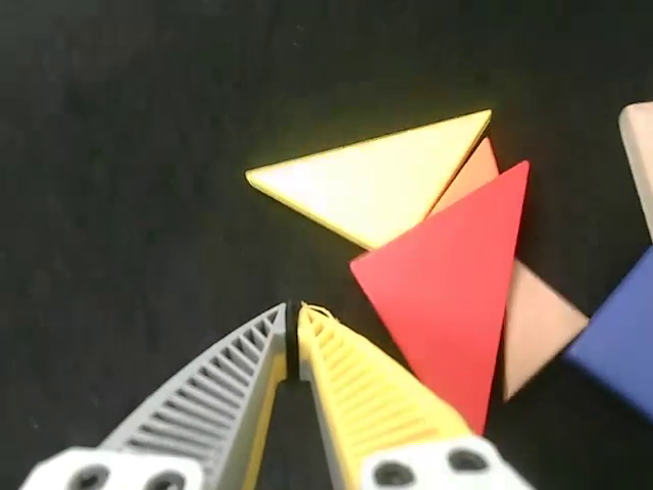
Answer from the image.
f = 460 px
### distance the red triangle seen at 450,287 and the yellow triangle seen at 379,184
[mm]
49

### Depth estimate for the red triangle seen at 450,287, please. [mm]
139

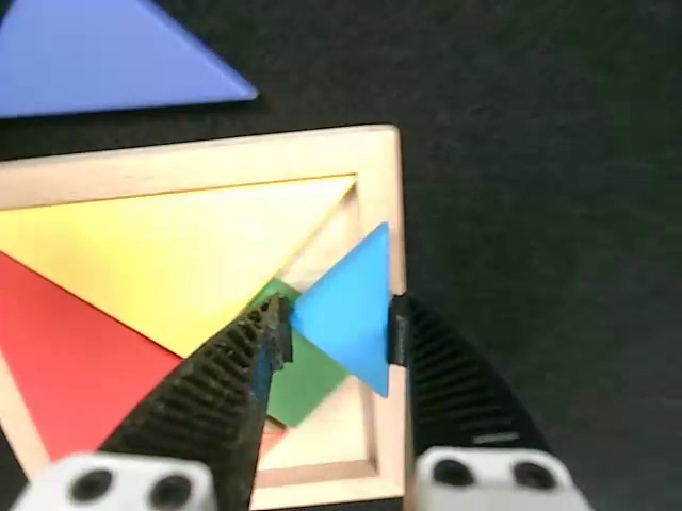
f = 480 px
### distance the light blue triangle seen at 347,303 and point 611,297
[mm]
90

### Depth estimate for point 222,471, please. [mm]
80

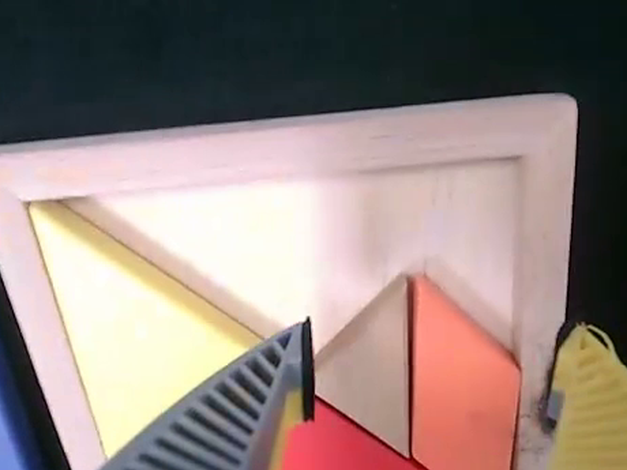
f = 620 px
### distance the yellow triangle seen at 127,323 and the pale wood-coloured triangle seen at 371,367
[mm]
56

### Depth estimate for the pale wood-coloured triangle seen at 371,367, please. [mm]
146

